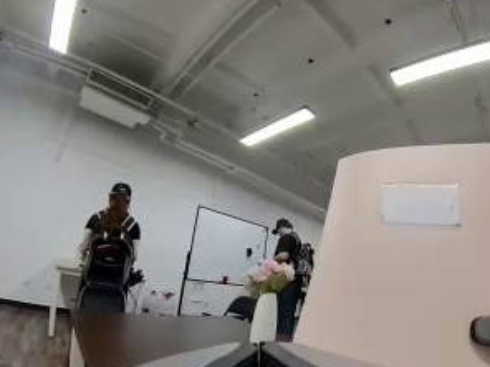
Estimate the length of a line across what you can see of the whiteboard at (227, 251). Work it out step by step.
Physical size ≈ 76.3 cm
Endpoints: (224, 274), (233, 217)
Apparent size = √((233 - 224)² + (274 - 217)²) = 58 px
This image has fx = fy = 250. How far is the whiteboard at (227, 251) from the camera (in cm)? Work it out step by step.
Distance from the camera = focal length · physical size / apparent size = 250 · 76.3 / 58 = 328.9 cm
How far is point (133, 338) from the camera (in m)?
0.70
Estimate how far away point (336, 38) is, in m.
2.42
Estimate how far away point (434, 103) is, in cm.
316.8
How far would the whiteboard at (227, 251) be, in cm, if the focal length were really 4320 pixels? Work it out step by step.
Distance from the camera = focal length · physical size / apparent size = 4320 · 76.3 / 58 = 5683.0 cm
